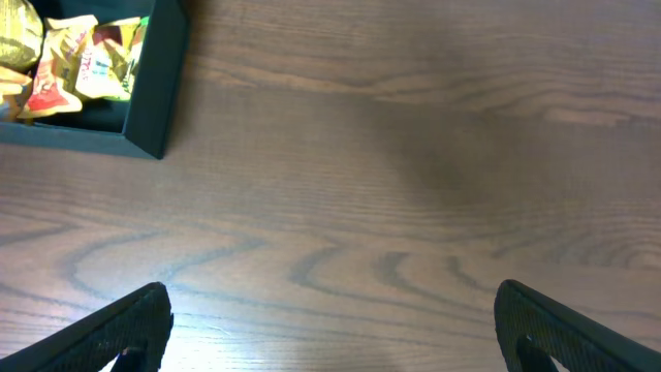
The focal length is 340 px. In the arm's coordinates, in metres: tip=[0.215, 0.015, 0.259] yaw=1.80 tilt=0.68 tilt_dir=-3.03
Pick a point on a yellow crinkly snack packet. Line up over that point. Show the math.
Yellow crinkly snack packet: pixel (54, 99)
Spot straight below the gripper: (304, 279)
Offset right in the image ≈ -0.255 m
Offset up in the image ≈ 0.174 m
Image right, in the arm's axes = (cos(yaw), sin(yaw)) = (cos(1.80), sin(1.80)) = (-0.227, 0.974)
Image up, in the arm's axes = (-sin(yaw), cos(yaw)) = (-0.974, -0.227)
Move = offset right × image right + offset up × image up = -0.255 × (-0.227, 0.974) + 0.174 × (-0.974, -0.227) = (-0.112, -0.288) m
New position = tip + move = (0.215, 0.015) + (-0.112, -0.288) = (0.103, -0.273) m
Distance to move = √((-0.112)² + (-0.288)²) = 0.309 m
Lined up already (within 0.02 m)? 0.309 ≥ 0.02, so no
